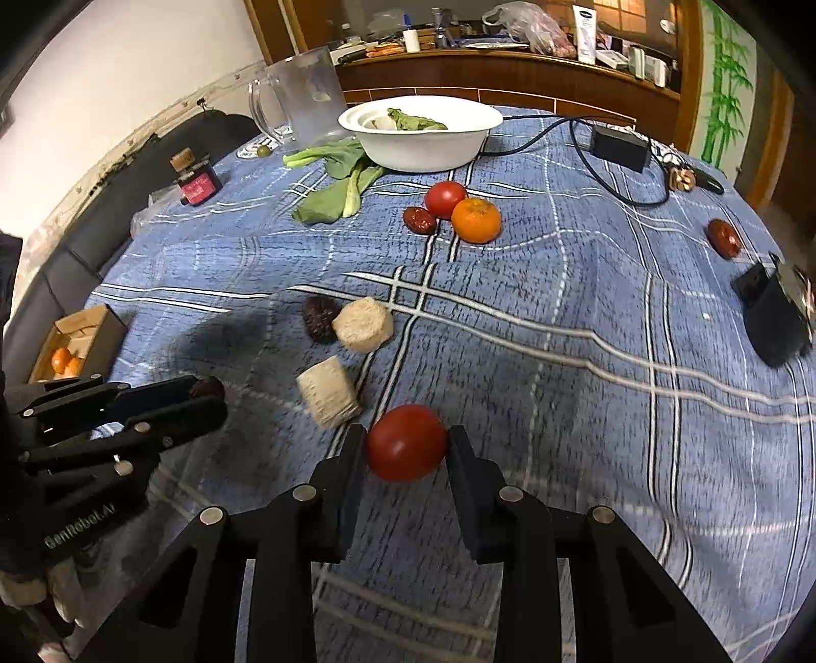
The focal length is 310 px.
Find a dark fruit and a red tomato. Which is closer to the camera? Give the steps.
Dark fruit: pixel (321, 309), depth ≈ 16.3 cm
Red tomato: pixel (406, 442), depth ≈ 10.4 cm
Compare the depths: 10.4 < 16.3
Answer: red tomato
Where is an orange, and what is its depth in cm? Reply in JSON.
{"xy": [474, 220], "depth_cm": 18.2}
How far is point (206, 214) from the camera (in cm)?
32.1
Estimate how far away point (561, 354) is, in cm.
14.0
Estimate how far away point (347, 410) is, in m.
0.132
